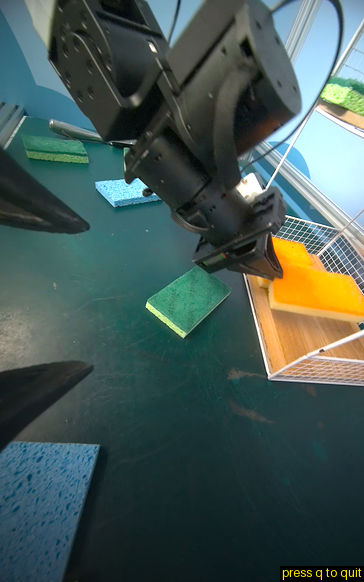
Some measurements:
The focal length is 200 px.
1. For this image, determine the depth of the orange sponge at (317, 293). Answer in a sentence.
The z-distance from the camera to the orange sponge at (317, 293) is 26.5 cm.
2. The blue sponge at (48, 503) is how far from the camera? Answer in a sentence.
The range from the camera to the blue sponge at (48, 503) is 15.7 cm.
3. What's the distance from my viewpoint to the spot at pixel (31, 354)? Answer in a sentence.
Relative to the camera, the spot at pixel (31, 354) sits at a depth of 22.7 cm.
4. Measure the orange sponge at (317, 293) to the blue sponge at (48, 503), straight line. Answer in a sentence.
The straight-line distance between the orange sponge at (317, 293) and the blue sponge at (48, 503) is 32.0 cm.
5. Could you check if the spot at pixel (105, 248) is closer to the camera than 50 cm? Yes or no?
yes
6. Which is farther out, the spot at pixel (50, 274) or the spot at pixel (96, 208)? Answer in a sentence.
Seen from the camera, of the spot at pixel (50, 274) and the spot at pixel (96, 208) the further one is the spot at pixel (96, 208).
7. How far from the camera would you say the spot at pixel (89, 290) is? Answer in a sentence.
The spot at pixel (89, 290) sits 29.5 cm from the camera.
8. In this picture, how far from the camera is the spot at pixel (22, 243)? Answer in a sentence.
In this image, the depth of the spot at pixel (22, 243) is roughly 31.5 cm.
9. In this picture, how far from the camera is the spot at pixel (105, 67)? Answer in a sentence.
The estimated depth of the spot at pixel (105, 67) from the camera is 13.6 cm.
